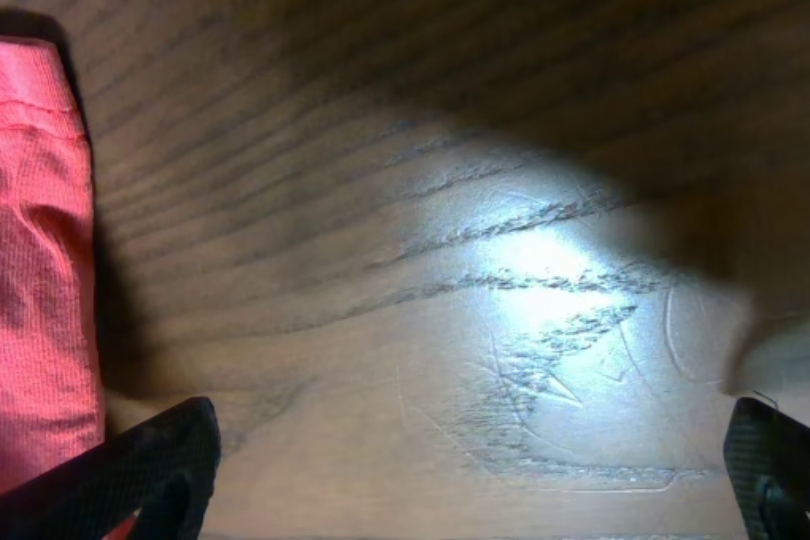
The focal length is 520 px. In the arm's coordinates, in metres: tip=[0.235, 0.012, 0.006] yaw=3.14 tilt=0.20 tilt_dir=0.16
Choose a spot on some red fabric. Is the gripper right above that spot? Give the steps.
Red fabric: at (35, 404)
Where the gripper would land: (489, 366)
Error right in the image: about -0.101 m
Error up in the image: about -0.009 m
Image right, in the arm's axes = (cos(yaw), sin(yaw)) = (cos(3.14), sin(3.14)) = (-1.000, 0.002)
Image up, in the arm's axes = (-sin(yaw), cos(yaw)) = (-0.002, -1.000)
Move = error right * image right + error up * image up = -0.101 * (-1.000, 0.002) + (-0.009) * (-0.002, -1.000) = (0.101, 0.009) m
Goal = tip + move = (0.235, 0.012) + (0.101, 0.009) = (0.336, 0.021) m
Length of the move = sqrt(0.101^2 + 0.009^2) = 0.101 m
Lined up (within 0.02 m)? 0.101 >= 0.02, so no
